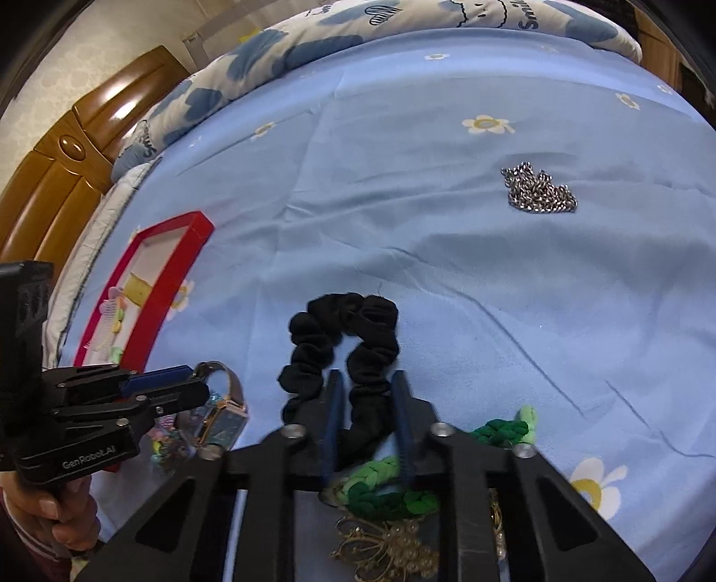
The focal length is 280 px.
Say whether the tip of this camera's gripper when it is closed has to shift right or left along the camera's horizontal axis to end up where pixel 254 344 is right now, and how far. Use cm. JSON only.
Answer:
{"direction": "left", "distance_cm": 6.9}

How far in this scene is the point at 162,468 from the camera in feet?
0.444

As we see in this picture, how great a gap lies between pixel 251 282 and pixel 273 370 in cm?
7.5

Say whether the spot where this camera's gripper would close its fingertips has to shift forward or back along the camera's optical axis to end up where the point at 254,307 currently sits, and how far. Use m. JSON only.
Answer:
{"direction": "forward", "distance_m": 0.048}

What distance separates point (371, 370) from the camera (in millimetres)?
116

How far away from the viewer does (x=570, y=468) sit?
0.251 feet

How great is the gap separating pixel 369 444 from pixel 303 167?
25.0 centimetres

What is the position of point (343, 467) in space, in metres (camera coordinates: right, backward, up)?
(-0.009, -0.104, -0.068)

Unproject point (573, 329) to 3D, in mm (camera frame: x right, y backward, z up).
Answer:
(103, -106, -11)

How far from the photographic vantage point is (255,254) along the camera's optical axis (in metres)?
0.207

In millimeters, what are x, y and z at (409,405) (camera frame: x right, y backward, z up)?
(16, -92, -34)

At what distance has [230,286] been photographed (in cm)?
19.8

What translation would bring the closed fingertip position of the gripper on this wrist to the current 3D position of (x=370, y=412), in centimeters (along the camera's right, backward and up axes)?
(0.1, 2.5, -0.5)

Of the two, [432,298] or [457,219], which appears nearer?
[432,298]

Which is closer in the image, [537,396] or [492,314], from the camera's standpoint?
[537,396]

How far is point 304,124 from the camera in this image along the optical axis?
0.997 ft

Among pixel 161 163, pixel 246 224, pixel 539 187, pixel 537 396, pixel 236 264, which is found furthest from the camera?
pixel 161 163

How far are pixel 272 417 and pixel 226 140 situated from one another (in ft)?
1.658

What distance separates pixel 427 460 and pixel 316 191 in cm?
21.4

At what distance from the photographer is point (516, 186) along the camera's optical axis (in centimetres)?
16.1

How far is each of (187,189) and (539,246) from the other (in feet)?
1.566

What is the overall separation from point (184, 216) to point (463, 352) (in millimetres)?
315

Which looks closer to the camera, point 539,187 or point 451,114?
point 539,187

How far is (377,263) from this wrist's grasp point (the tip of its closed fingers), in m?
0.068

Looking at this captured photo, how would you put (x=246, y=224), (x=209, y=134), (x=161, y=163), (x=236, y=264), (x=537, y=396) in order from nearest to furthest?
(x=537, y=396) < (x=236, y=264) < (x=246, y=224) < (x=209, y=134) < (x=161, y=163)

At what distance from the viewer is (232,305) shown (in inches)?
7.33

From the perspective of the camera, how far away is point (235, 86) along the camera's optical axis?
55.9cm
